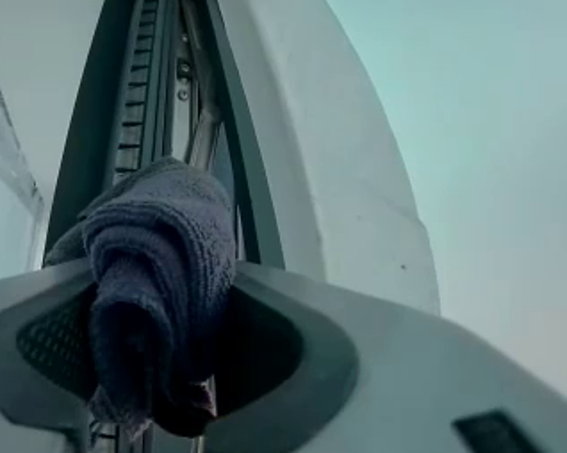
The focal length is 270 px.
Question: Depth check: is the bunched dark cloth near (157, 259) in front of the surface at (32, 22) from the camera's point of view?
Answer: Yes.

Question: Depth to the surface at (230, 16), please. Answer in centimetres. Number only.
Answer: 18

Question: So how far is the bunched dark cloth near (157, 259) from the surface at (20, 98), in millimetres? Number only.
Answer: 793

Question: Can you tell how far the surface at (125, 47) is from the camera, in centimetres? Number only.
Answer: 15

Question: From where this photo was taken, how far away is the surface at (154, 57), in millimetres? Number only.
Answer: 148

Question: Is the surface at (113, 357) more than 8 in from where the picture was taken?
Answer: No.

